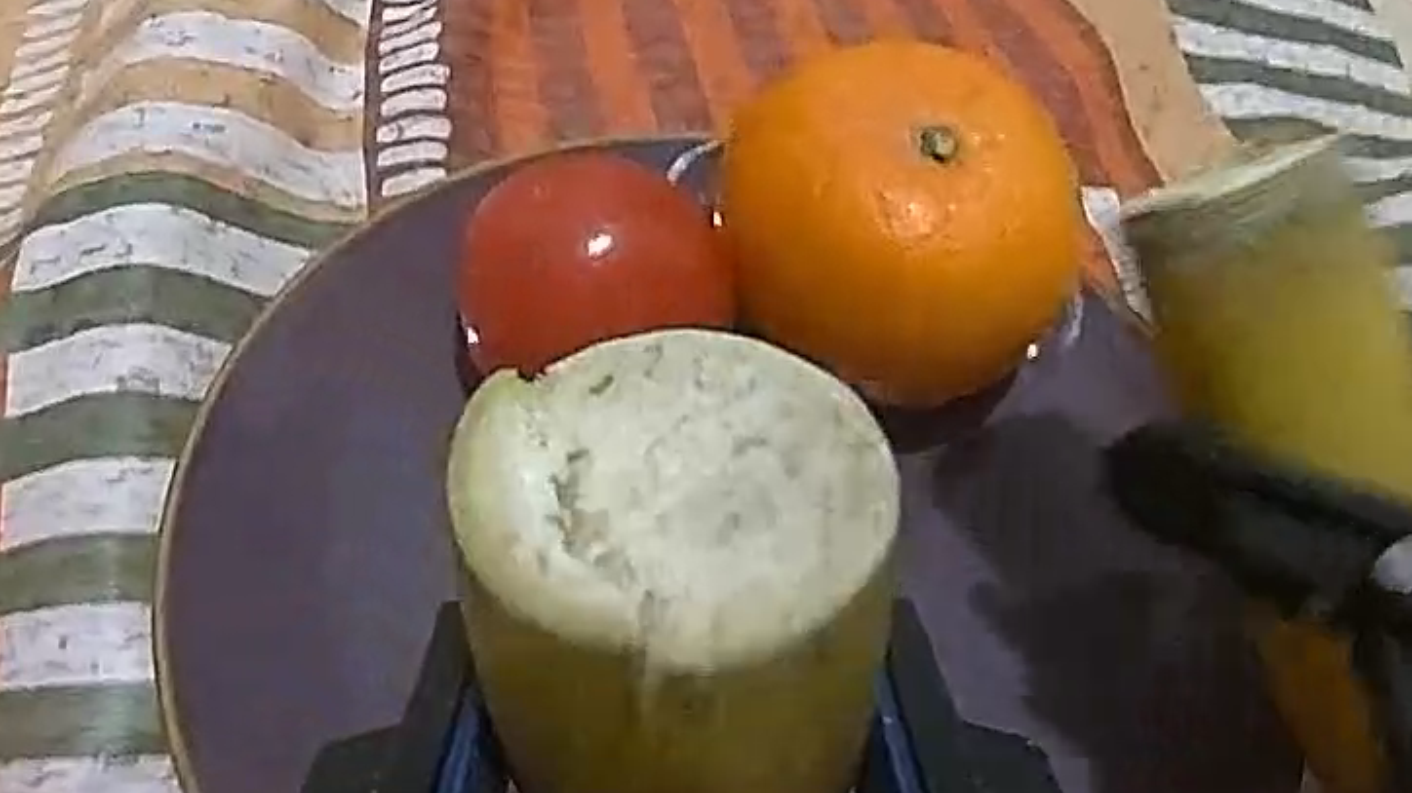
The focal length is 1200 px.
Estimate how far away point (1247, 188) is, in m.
0.14
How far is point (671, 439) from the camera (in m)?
0.09
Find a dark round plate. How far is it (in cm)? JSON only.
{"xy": [309, 566], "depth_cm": 17.7}
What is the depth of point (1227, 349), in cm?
14.3
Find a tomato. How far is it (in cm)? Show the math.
Position in the image: (580, 248)
Edges: (457, 286), (714, 222)
Size in pixels = sqrt((714 - 457)^2 + (286 - 222)^2) = 265 px
Physical size: about 4.3 cm
Distance from the camera = focal length * physical size / size in pixels = 1200 * 4.3 / 265 = 19.5 cm
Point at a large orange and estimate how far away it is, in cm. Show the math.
Position in the image: (903, 205)
Edges: (864, 46), (945, 399)
Size in pixels = sqrt((945 - 864)^2 + (399 - 46)^2) = 362 px
Physical size: about 6.3 cm
Distance from the camera = focal length * physical size / size in pixels = 1200 * 6.3 / 362 = 20.9 cm
